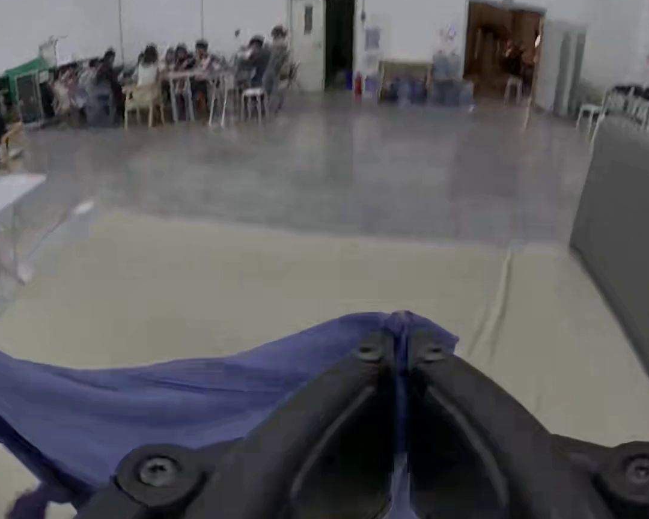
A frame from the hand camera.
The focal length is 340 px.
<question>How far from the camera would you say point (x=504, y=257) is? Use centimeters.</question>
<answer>104.5</answer>
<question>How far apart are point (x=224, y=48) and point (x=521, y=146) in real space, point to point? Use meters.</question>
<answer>6.099</answer>
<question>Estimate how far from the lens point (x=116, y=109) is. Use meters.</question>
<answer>4.876</answer>
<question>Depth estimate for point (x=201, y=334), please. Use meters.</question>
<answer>0.895</answer>
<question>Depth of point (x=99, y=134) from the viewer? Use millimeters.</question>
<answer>4737</answer>
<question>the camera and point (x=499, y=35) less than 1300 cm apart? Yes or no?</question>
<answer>Yes.</answer>
